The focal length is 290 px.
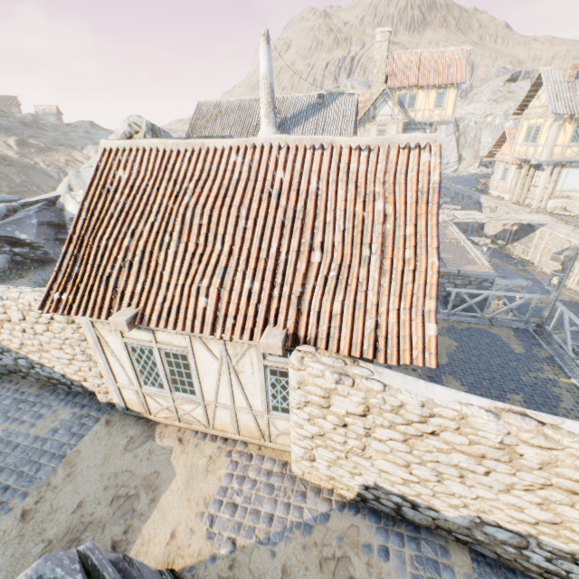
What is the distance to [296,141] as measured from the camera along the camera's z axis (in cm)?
610

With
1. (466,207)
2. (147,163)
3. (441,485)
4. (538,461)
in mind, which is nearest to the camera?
(538,461)

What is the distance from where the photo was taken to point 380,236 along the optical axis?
16.8 ft

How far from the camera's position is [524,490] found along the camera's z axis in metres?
3.87

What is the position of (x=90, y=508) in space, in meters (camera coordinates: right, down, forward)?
(-3.72, 4.11, 5.42)

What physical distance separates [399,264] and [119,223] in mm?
5839

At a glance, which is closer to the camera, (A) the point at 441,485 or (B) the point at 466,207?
(A) the point at 441,485

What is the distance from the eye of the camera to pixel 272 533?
5.04 meters

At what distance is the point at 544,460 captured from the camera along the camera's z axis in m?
3.55

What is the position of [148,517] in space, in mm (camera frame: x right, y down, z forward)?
(-2568, 4154, 5285)

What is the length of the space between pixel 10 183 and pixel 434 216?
2259 inches

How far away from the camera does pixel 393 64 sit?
2808 cm

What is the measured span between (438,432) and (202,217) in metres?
5.58

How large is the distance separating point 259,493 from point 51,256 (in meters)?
17.4

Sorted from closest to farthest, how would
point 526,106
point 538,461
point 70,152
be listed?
1. point 538,461
2. point 526,106
3. point 70,152

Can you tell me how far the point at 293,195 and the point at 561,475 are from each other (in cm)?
570

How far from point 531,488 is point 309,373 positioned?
323 cm

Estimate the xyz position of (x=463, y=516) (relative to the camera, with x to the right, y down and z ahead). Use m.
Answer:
(2.74, 3.56, 4.55)

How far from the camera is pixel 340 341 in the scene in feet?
15.6

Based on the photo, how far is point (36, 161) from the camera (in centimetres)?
5078

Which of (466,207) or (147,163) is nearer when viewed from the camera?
(147,163)

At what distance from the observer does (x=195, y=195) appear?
619 centimetres

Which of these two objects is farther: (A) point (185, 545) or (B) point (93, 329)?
(B) point (93, 329)
